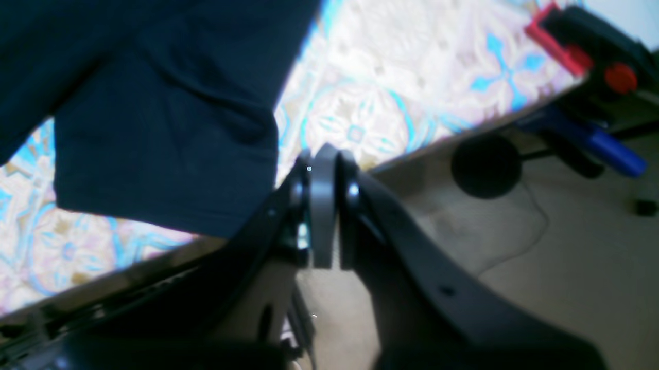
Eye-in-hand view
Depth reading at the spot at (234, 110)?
about 22.4 cm
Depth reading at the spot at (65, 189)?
about 22.4 cm
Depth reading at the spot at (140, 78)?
about 22.7 cm
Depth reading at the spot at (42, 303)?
about 22.7 cm
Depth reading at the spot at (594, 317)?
about 98.5 cm
